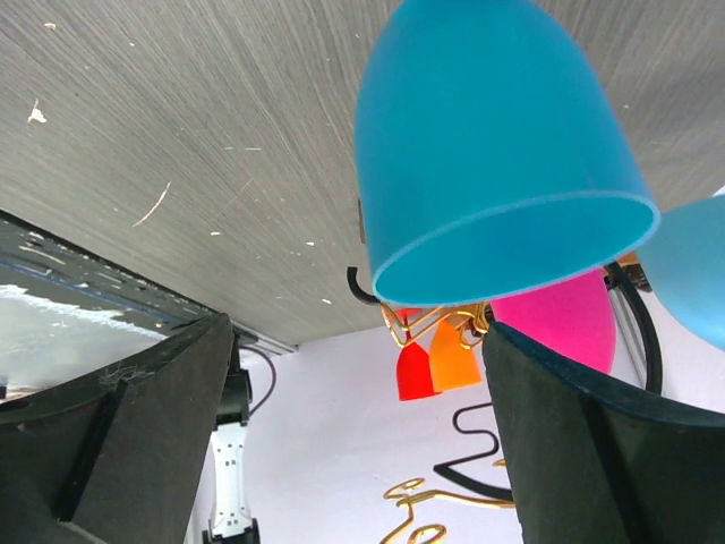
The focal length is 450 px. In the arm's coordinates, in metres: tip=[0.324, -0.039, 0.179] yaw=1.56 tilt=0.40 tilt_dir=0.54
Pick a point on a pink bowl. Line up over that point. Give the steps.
Pink bowl: pixel (568, 316)
Where the gripper would land: above the picture
Error right in the picture ≈ 0.142 m
Error up in the picture ≈ -0.131 m
Picture right, in the arm's axes = (cos(yaw), sin(yaw)) = (cos(1.56), sin(1.56)) = (0.011, 1.000)
Picture up, in the arm's axes = (-sin(yaw), cos(yaw)) = (-1.000, 0.011)
Move = error right × picture right + error up × picture up = 0.142 × (0.011, 1.000) + (-0.131) × (-1.000, 0.011) = (0.133, 0.141) m
New position = tip + move = (0.324, -0.039) + (0.133, 0.141) = (0.457, 0.102) m
Length of the move = √(0.133² + 0.141²) = 0.194 m
Already lined up (within 0.02 m)? 0.194 ≥ 0.02, so no
